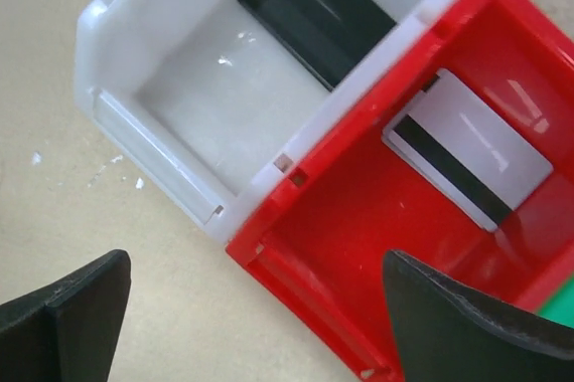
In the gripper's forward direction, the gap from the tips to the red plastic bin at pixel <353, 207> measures 3.6 inches.
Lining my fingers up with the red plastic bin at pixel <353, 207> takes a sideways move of 2.3 inches to the right.
